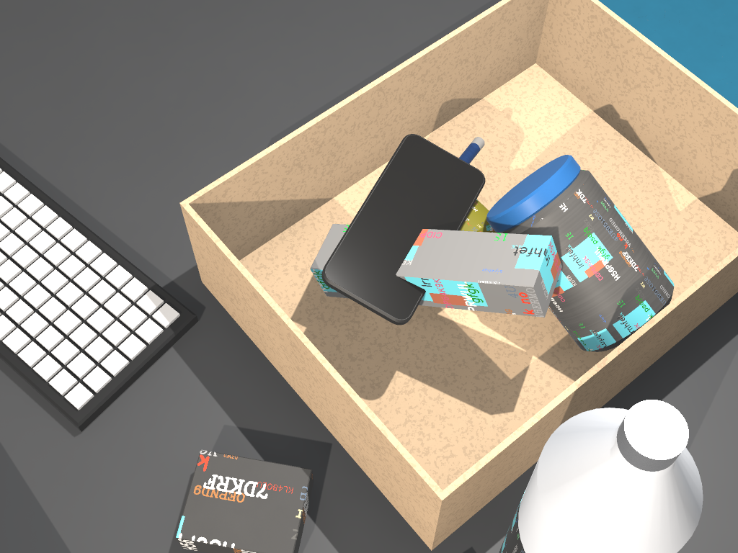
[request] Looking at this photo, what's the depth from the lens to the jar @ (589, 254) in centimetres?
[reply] about 75.2 centimeters
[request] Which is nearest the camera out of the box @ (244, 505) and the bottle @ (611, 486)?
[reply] the bottle
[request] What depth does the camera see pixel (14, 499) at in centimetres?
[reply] about 77.0 centimeters
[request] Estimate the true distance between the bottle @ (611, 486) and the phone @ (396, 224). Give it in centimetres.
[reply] about 33.2 centimeters
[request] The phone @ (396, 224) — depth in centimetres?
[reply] about 77.7 centimeters
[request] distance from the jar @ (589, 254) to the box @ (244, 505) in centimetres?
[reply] about 31.6 centimeters
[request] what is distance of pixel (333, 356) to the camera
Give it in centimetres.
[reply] about 82.9 centimeters
